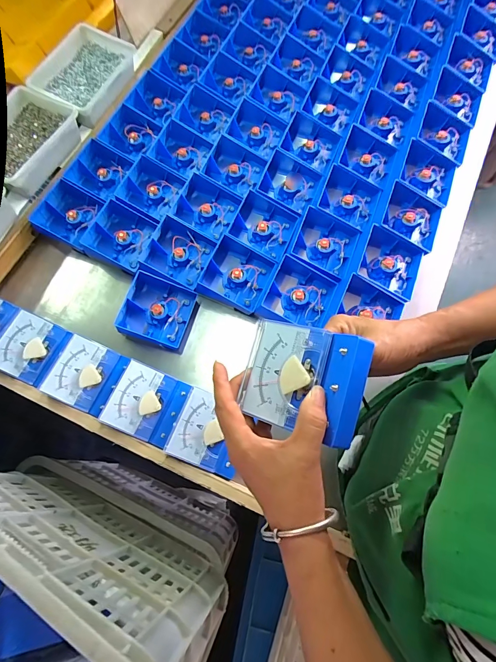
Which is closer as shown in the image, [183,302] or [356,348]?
[356,348]

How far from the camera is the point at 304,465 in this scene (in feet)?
0.815

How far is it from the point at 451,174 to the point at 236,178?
0.360m

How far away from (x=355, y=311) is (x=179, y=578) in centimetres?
44.3

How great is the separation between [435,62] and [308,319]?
0.584 meters

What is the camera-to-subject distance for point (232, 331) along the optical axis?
0.542 m

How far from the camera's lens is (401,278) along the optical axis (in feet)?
1.699

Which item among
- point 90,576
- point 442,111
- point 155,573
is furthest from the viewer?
point 442,111

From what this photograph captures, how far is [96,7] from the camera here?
74.4 cm

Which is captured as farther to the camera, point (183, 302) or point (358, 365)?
point (183, 302)

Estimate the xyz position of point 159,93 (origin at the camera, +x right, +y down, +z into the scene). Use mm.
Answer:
(-168, -447, 640)

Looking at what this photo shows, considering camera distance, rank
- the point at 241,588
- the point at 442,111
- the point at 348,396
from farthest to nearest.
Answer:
the point at 241,588 → the point at 442,111 → the point at 348,396

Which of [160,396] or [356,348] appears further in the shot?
[160,396]

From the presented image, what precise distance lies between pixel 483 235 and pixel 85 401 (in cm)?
163.8

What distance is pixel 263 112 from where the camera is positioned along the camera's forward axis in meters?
0.611

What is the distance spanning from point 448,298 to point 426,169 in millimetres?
1059

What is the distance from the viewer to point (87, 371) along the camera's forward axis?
1.524 ft

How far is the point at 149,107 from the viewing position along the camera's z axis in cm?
64.5

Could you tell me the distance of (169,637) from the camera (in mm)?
349

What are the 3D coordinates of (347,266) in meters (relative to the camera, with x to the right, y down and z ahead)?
(0.154, -0.100, 0.525)

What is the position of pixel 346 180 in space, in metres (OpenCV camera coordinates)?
(0.165, -0.250, 0.565)

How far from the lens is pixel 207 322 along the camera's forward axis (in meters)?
0.537

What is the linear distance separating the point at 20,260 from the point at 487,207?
1.773 m
